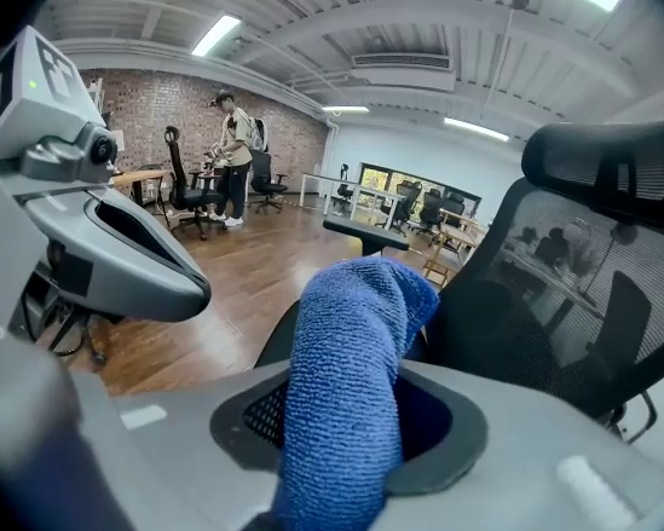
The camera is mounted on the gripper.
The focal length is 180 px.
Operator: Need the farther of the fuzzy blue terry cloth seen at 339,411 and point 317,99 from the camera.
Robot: point 317,99
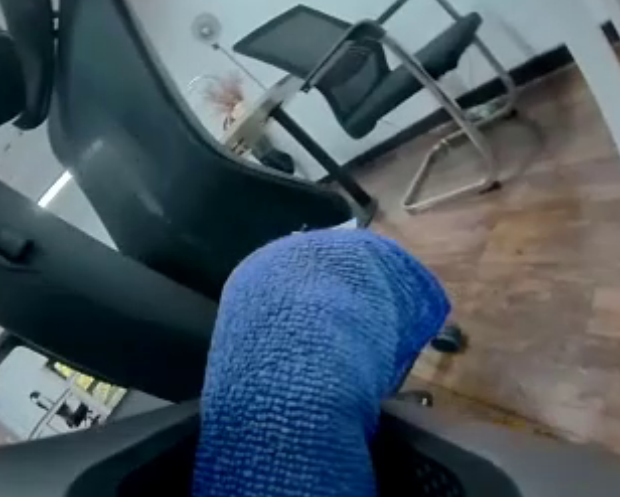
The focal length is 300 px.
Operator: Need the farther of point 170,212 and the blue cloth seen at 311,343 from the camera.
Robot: point 170,212
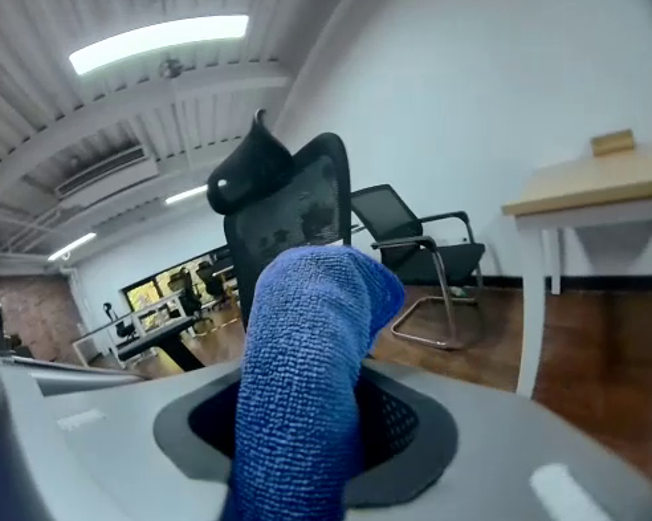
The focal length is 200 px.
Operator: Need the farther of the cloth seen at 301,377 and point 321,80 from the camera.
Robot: point 321,80
